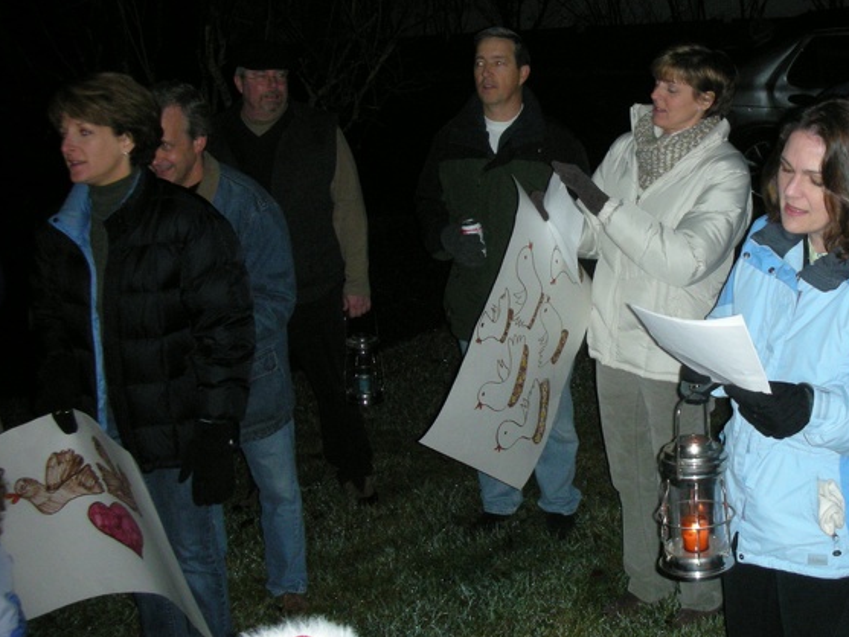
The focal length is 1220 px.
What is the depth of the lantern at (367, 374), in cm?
458.0
